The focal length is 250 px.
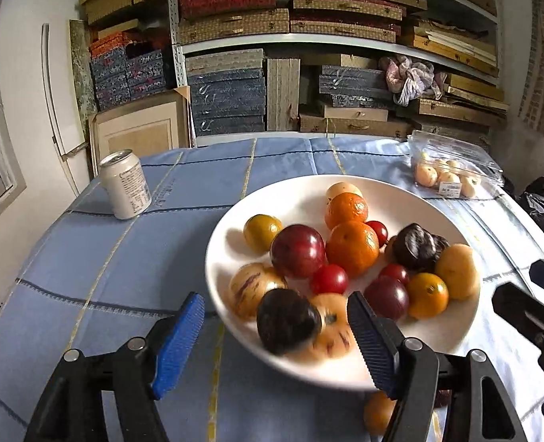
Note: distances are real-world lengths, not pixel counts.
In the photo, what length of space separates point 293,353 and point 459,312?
0.140 meters

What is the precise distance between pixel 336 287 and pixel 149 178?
0.389 m

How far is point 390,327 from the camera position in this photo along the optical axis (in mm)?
81

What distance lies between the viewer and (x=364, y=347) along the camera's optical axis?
85 millimetres

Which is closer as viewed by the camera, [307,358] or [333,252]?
[307,358]

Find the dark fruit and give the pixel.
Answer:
(288, 327)

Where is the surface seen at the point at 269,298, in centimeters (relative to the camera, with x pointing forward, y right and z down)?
(13.9, -0.2, 4.6)

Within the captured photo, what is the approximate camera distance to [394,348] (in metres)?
0.068

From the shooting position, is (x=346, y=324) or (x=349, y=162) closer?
(x=346, y=324)

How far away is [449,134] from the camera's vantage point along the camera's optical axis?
1038 millimetres

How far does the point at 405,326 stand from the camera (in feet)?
0.530

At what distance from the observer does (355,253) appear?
18.7 cm

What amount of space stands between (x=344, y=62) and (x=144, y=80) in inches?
41.92

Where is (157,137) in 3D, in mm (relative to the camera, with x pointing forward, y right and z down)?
(1096, -578, -430)

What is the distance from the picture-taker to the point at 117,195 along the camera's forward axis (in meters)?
0.287

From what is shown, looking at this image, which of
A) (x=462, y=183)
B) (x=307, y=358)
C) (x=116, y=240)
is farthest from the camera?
(x=462, y=183)

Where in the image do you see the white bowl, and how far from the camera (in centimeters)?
[450, 339], 12.6 centimeters

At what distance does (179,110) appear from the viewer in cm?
105.2

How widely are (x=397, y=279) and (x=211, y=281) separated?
0.137 meters
